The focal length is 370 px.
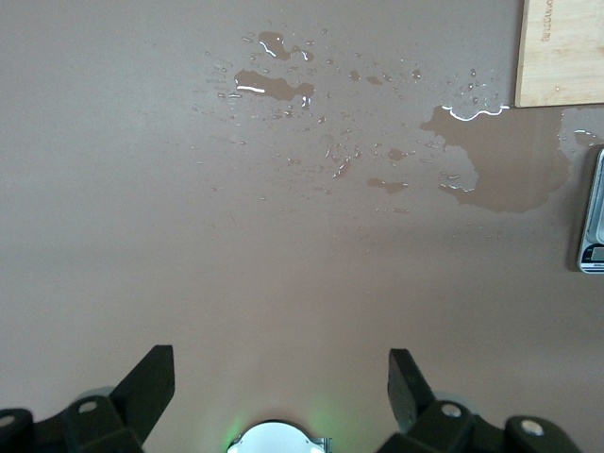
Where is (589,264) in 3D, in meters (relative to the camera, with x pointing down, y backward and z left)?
(0.054, -0.571, -0.448)

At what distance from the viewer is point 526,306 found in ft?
2.02

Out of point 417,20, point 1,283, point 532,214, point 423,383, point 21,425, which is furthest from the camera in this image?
point 1,283

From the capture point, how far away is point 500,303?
616mm

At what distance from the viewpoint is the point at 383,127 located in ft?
1.80

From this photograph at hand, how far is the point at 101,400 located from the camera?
0.354ft

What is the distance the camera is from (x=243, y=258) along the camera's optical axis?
24.04 inches

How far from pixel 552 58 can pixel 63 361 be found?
94.5 centimetres

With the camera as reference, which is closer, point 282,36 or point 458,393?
point 282,36

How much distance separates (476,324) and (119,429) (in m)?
0.65

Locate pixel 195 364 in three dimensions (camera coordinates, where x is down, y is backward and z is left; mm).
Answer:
(246, -668, 200)

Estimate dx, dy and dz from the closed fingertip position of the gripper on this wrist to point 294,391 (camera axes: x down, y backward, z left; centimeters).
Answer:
(23.5, -51.1, 0.8)

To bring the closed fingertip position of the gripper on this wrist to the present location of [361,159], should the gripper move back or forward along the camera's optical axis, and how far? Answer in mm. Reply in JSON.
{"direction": "forward", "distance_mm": 397}

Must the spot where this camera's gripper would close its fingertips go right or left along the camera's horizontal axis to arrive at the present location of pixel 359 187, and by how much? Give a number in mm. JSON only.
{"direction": "right", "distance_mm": 95}

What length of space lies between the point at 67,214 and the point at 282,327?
1.333 feet

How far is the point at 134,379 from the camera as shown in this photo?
12.0cm

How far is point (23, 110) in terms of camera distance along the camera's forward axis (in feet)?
1.83

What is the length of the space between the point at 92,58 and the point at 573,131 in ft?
2.37

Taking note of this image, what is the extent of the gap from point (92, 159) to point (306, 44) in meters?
0.38

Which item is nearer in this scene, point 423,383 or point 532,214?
point 423,383

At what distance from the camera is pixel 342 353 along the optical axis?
0.65 meters

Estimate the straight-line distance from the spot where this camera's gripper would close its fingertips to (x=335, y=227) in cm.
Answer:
43.6

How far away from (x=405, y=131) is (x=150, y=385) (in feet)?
1.67

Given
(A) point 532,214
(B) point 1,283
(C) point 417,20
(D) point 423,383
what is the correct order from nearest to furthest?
(D) point 423,383
(C) point 417,20
(A) point 532,214
(B) point 1,283

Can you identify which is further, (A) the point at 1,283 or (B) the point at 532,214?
(A) the point at 1,283

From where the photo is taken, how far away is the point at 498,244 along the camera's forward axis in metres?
0.59

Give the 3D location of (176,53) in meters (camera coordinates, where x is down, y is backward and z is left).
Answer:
(-0.259, -0.530, 0.188)
